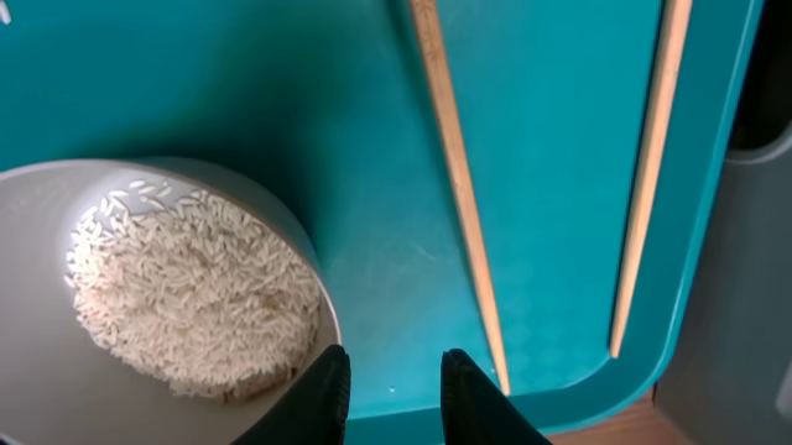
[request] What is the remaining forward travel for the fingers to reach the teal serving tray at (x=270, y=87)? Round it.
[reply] ~7 centimetres
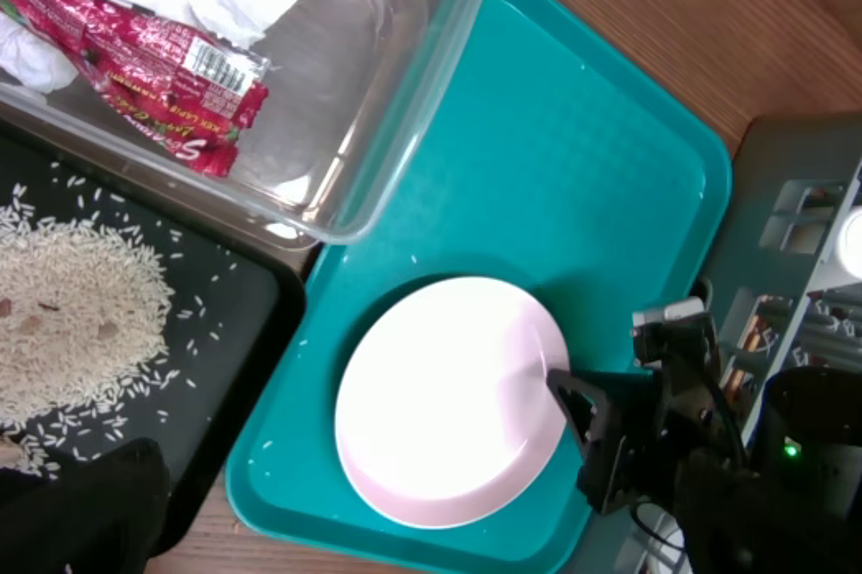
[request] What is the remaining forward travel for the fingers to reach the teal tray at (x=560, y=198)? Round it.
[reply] ~33 centimetres
